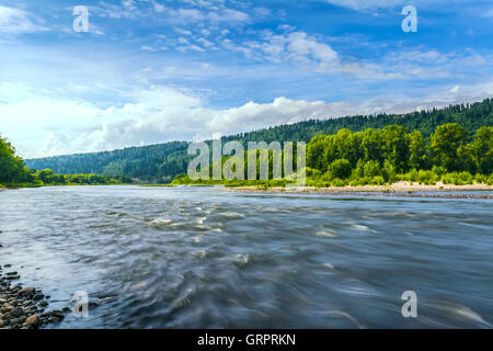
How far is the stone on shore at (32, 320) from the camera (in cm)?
660.2
